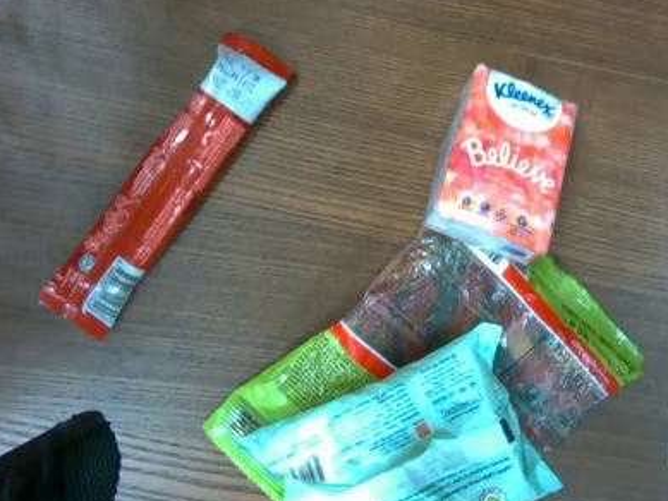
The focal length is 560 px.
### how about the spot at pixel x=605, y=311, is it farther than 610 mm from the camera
Nope

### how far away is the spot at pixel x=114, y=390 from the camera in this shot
280 mm

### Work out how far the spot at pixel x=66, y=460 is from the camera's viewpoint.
87 mm

